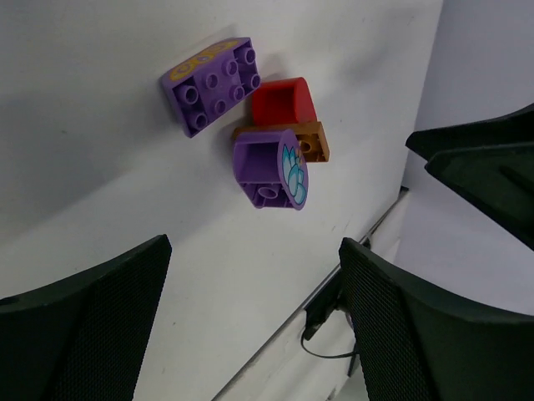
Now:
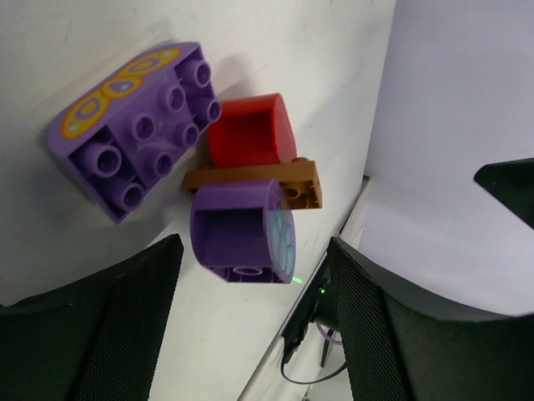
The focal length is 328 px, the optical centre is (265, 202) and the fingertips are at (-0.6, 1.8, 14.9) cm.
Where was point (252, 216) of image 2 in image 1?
[272, 150]
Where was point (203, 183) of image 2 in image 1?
[244, 131]
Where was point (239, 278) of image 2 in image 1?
[262, 201]
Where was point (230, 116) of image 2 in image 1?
[268, 90]
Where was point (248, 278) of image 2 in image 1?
[269, 202]
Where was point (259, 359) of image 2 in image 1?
[280, 324]
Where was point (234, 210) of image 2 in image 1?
[261, 146]
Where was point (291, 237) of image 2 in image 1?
[303, 180]
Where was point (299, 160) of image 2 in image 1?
[312, 122]
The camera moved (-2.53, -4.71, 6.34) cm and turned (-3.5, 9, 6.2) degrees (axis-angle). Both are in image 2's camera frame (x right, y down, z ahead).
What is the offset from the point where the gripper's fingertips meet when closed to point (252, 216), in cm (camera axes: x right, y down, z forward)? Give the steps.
Same point in image 1: (272, 150)
Lens distortion: small
Without the rotation = (272, 150) rotated by (3.5, -9, -6.2) degrees = (213, 131)
Disparity in y = 131 − 216 = -85 px
Pixels from centre = 131 − 202 = -71 px
Depth = (focal length × move down − pixels from centre × move ahead) / disparity = (328 × (-4.71) − (-71) × 6.34) / (-85) = (-1544.88 − (-450.14)) / (-85) = -1094.74 / (-85) = 12.9 cm
Right of the camera = (x − centre x) × depth / focal length = (252 − 265) × 12.9 / 328 = -0.5 cm
Down from the camera = (y − centre y) × depth / focal length = (216 − 202) × 12.9 / 328 = 0.6 cm
Offset = (right, down, depth) − fingertips = (-0.5, 0.6, 12.9) − (-0.6, 1.8, 14.9) = (0.1, -1.2, -2.0) cm
Is that point where the fingertips would close? no
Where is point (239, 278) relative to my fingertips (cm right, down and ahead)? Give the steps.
Same point in image 1: (262, 201)
Lens distortion: small
Without the rotation = (262, 201) rotated by (3.5, -9, -6.2) degrees = (209, 184)
Disparity in y = 184 − 278 = -94 px
Pixels from centre = 184 − 202 = -18 px
Depth = (focal length × move down − pixels from centre × move ahead) / disparity = (328 × (-4.71) − (-18) × 6.34) / (-94) = (-1544.88 − (-114.12)) / (-94) = -1430.76 / (-94) = 15.2 cm
Right of the camera = (x − centre x) × depth / focal length = (239 − 265) × 15.2 / 328 = -1.2 cm
Down from the camera = (y − centre y) × depth / focal length = (278 − 202) × 15.2 / 328 = 3.5 cm
Offset = (right, down, depth) − fingertips = (-1.2, 3.5, 15.2) − (-0.6, 1.8, 14.9) = (-0.6, 1.7, 0.3) cm
Is that point where the fingertips would close? maybe
